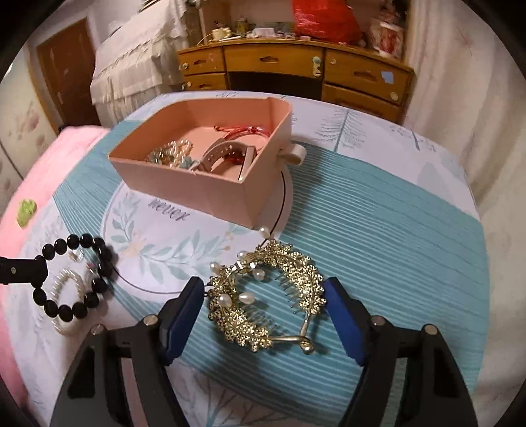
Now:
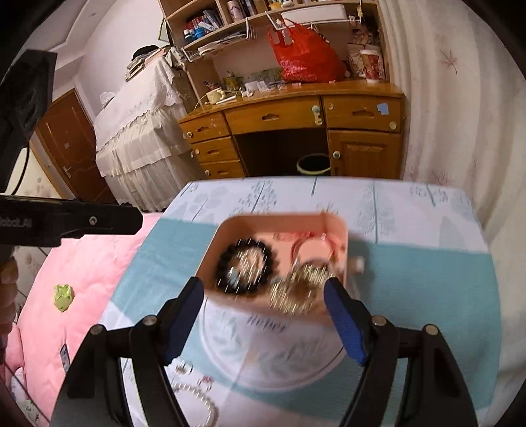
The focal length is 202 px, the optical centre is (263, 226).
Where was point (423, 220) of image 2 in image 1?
[401, 153]
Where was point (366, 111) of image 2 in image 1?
[369, 74]
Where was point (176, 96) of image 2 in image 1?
[182, 29]
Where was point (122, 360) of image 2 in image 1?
[40, 251]
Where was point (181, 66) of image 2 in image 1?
[195, 3]
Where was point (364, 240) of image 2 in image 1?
[320, 146]
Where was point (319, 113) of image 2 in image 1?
[319, 64]
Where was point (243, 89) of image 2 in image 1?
[250, 32]
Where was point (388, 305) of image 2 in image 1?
[333, 219]
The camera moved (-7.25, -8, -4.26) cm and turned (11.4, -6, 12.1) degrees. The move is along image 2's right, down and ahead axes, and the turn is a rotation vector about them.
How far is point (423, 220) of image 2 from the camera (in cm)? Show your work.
In image 1: (401, 153)
Lens distortion: too large to triangulate
Estimated depth ≈ 24.1 cm
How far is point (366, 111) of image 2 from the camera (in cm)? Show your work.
In image 1: (369, 74)
Lens distortion: too large to triangulate
Estimated depth ≈ 63.2 cm
